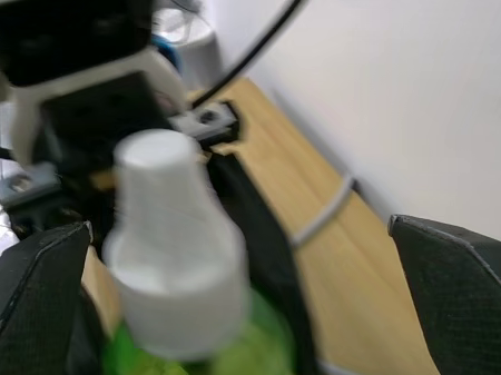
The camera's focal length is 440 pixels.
**Question:** length the white cap please
**Answer:** 4.8 centimeters.

**Question:** How wide must the gripper open to fit around the white cap?
**Answer:** 2.7 centimeters.

**Question:** Depth estimate for the white cap, please.
**Answer:** 8.3 centimeters.

